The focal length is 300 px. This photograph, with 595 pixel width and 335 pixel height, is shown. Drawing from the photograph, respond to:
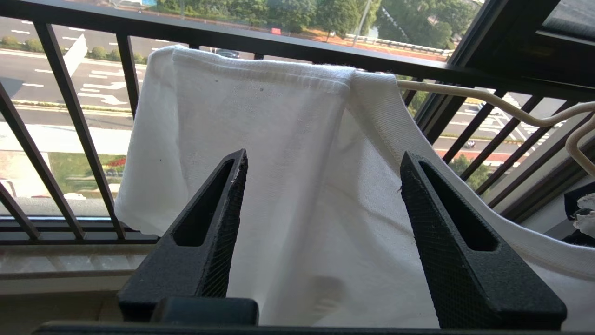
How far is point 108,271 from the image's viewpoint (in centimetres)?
88.6

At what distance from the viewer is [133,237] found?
2.957 feet

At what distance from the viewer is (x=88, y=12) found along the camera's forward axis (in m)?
0.455

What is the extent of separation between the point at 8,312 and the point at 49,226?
1.062 feet

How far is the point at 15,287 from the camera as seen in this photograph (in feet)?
2.800

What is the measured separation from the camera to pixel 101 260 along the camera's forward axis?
35.27 inches

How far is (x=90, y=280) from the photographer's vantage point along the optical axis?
35.01 inches

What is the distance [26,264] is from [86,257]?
0.141 m

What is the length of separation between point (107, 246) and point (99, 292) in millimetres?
167

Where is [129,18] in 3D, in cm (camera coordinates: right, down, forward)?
(-26.3, -23.6, 45.8)

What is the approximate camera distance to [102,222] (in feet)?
2.996

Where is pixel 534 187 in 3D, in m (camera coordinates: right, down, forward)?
(0.847, 0.053, 1.091)

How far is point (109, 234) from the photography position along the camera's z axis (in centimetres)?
91.3

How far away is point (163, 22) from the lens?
46.9 centimetres

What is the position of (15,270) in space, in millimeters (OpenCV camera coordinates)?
(-783, 268, 821)
